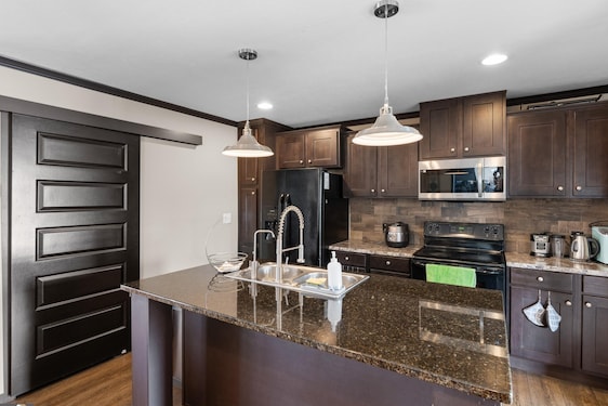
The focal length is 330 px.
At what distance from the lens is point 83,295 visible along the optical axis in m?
2.75

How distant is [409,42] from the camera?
6.39ft

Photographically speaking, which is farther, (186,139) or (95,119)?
(186,139)

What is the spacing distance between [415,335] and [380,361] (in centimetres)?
25

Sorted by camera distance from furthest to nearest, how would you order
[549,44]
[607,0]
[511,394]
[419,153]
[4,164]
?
1. [419,153]
2. [4,164]
3. [549,44]
4. [607,0]
5. [511,394]

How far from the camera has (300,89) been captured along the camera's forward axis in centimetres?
281

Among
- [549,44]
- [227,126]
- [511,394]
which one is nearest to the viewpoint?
[511,394]

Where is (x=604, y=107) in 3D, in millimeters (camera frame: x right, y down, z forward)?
(2381, -755, 2526)

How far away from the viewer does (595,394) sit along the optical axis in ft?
7.78

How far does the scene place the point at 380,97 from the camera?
304 centimetres

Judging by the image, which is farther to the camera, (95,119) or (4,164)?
(95,119)

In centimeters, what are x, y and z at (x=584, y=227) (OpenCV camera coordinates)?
(251, 22, 287)

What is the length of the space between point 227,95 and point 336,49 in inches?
53.3

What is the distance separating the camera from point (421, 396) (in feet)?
4.38

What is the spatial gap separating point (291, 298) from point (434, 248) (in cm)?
218

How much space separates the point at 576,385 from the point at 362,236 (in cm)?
225

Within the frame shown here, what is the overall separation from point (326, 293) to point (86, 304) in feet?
7.31

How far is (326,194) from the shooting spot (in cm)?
354

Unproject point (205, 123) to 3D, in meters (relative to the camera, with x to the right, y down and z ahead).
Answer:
(-1.13, -0.91, 3.76)

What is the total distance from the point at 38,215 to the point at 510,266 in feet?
12.1

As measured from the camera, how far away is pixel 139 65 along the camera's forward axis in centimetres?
236

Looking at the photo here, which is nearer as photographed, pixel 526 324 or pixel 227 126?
pixel 526 324

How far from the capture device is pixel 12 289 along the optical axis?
7.79 ft
